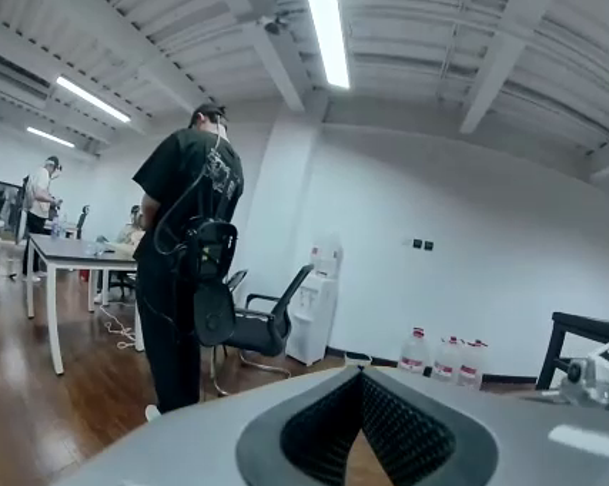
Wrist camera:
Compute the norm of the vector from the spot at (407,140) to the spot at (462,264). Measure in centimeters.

151.9 centimeters

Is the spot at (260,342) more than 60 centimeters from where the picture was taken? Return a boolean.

true

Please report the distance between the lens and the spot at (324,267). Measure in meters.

2.000 meters

